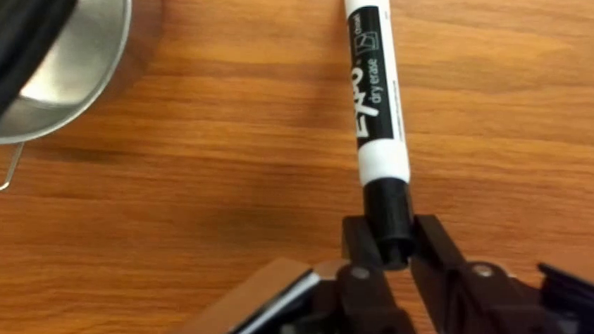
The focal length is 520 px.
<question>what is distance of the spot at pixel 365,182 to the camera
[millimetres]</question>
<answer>Approximately 174 mm.</answer>
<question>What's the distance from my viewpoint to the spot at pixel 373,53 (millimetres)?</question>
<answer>Approximately 194 mm.</answer>
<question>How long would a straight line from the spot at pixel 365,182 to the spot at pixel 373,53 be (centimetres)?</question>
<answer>Approximately 5.2 cm.</answer>
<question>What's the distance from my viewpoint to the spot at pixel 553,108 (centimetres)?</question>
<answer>Approximately 25.6 cm.</answer>
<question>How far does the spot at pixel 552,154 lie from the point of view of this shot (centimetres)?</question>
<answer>Approximately 26.2 cm.</answer>
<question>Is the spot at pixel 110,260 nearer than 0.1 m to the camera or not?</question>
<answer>Nope.</answer>
